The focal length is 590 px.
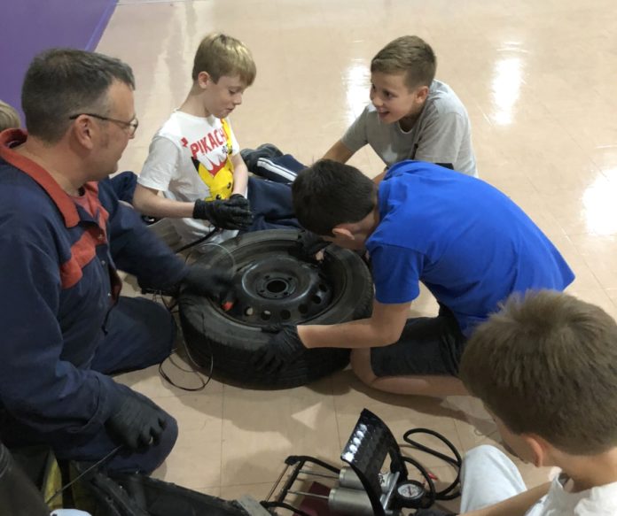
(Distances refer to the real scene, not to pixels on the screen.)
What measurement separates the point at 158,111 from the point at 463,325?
2838 mm

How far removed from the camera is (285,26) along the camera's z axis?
200 inches

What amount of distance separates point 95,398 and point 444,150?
5.23ft

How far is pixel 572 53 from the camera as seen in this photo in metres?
4.42

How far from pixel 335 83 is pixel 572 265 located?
230cm

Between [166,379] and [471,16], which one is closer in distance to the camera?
[166,379]

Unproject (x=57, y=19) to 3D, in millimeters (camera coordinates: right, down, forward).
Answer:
(-1752, -1662, 4082)

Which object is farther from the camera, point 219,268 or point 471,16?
point 471,16

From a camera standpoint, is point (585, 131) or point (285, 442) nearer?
point (285, 442)

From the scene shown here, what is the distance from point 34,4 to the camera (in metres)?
3.71

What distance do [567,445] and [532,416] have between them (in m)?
0.08

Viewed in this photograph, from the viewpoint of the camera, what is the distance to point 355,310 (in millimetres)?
2174

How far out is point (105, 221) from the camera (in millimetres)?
1933

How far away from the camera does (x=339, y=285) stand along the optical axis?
94.0 inches

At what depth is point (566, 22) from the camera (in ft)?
16.1

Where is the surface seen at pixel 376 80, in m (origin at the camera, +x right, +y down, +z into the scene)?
(0.27, -0.71, 2.33)

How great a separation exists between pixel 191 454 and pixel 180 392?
0.28 meters

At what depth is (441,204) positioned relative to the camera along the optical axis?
1712 mm

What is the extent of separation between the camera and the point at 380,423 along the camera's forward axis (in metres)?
1.69

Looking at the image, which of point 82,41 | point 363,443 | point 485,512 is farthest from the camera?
point 82,41

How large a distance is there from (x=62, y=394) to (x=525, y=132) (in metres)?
3.00

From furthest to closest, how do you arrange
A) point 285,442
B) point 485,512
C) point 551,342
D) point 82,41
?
point 82,41 → point 285,442 → point 485,512 → point 551,342

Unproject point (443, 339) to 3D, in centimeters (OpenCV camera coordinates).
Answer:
(48, 29, 206)
